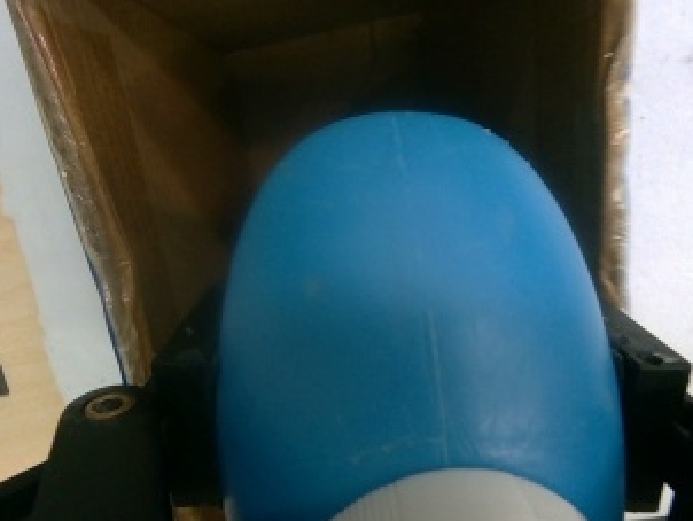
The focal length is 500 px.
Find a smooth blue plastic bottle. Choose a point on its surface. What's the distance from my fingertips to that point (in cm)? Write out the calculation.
Where the fingertips would meet: at (389, 309), depth ≈ 11.4 cm
Smooth blue plastic bottle: at (416, 350), depth ≈ 6.6 cm
Forward = object depth - fingertip depth = 6.6 - 11.4 = -4.8 cm
Right of the fingertips ≈ 0.0 cm
Down from the fingertips ≈ 0.2 cm
Distance = √(forward² + right² + down²) = √((-4.8)² + 0.0² + 0.2²) = 4.8 cm
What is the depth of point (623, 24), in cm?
8.3
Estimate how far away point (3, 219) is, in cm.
26.7
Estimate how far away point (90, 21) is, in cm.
9.5
